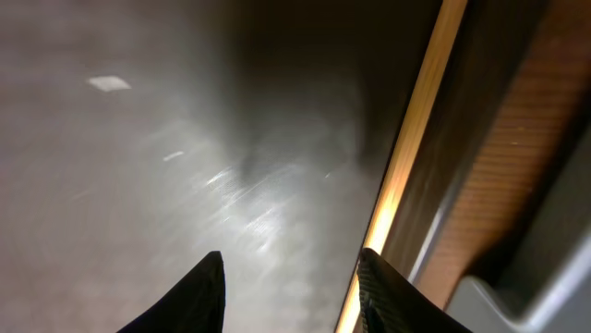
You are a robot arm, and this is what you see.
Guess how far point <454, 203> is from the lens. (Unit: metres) 0.121 m
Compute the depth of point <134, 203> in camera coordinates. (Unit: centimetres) 11.6 cm
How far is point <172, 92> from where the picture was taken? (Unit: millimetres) 97 mm
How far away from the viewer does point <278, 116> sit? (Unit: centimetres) 10.2 cm
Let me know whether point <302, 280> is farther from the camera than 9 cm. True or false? true
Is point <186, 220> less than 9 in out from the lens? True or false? true
